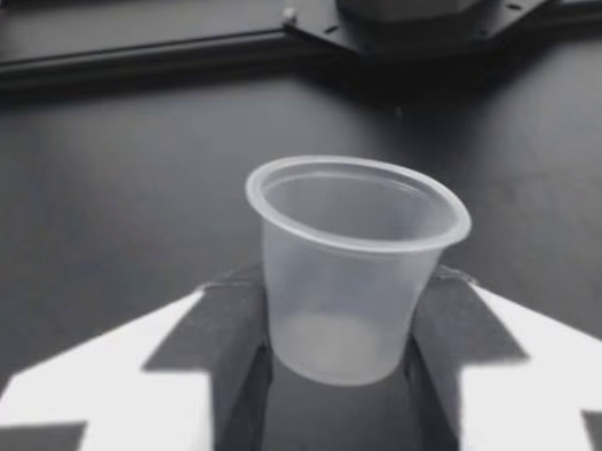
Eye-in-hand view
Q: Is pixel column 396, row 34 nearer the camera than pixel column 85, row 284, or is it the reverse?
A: Pixel column 85, row 284
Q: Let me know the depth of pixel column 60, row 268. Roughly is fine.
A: 406 millimetres
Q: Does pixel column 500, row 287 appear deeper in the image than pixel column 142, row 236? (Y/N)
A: N
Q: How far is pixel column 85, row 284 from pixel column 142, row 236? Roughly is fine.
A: 41 millimetres
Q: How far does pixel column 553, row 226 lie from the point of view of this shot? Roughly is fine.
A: 357 millimetres
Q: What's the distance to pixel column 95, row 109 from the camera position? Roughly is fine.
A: 521 millimetres
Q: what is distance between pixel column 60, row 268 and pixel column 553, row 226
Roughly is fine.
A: 262 millimetres
